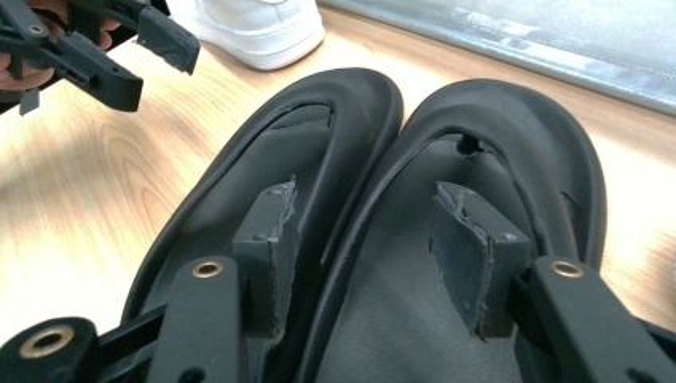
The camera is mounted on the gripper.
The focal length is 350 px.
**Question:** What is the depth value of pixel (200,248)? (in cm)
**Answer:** 19.2 centimeters.

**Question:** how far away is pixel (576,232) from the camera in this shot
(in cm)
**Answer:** 16.1 centimeters.

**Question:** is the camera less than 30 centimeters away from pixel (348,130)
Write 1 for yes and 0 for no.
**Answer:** 1

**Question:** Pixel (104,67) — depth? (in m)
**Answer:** 0.167 meters.

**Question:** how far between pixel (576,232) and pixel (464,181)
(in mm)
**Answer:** 56 millimeters.

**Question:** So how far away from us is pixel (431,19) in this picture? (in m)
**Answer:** 0.305 meters.

